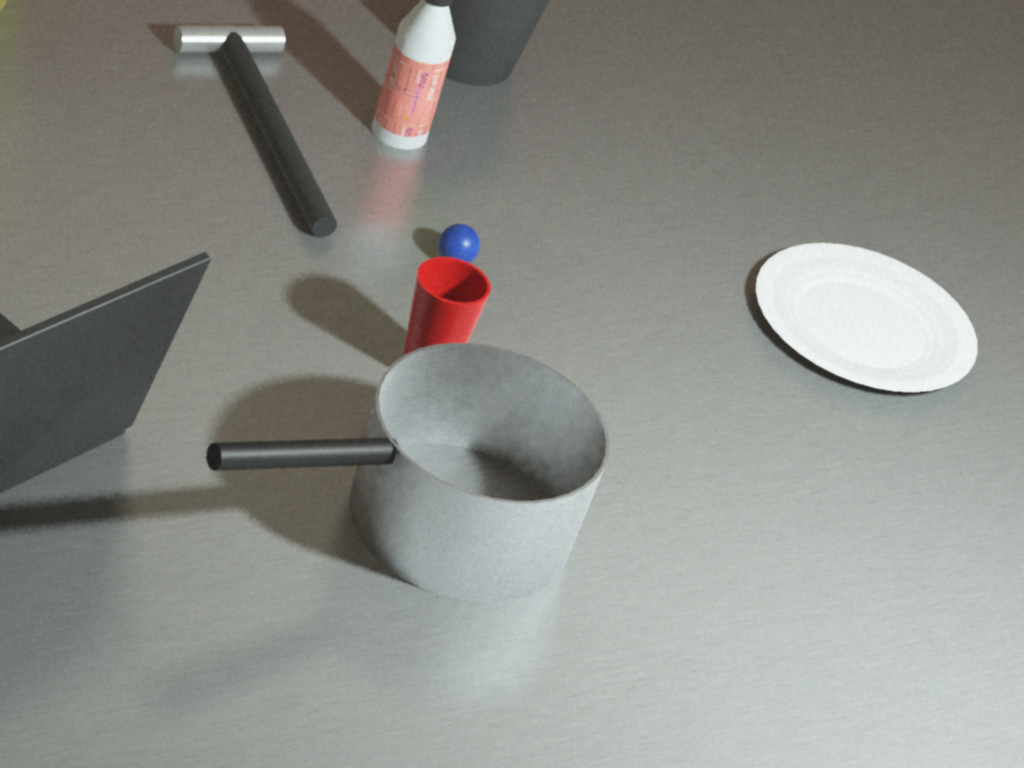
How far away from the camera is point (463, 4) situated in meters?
2.87

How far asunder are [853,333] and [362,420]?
552 millimetres

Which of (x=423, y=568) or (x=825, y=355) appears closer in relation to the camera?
(x=423, y=568)

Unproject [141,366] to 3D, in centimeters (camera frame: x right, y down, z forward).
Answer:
(-30.2, -1.4, 230.5)

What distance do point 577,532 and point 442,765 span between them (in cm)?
27.4

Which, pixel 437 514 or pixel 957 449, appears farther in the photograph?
pixel 957 449

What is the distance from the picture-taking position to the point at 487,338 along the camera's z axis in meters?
2.62

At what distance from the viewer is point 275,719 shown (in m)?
2.18

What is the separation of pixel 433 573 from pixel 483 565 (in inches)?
1.69

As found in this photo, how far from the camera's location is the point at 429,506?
2.29 m

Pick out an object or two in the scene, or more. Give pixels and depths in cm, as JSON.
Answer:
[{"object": "ball", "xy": [459, 242], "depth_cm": 266.7}, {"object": "cup", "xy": [445, 303], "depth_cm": 247.2}]

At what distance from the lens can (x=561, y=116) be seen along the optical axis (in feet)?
9.66

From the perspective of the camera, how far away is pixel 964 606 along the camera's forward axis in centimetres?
249.8

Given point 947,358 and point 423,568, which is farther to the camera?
point 947,358

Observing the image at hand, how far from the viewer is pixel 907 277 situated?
285.2cm

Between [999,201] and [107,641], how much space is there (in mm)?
1248

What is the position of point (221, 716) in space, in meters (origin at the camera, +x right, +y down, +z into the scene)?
(-0.223, 0.255, 2.168)

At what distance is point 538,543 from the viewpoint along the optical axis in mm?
2315
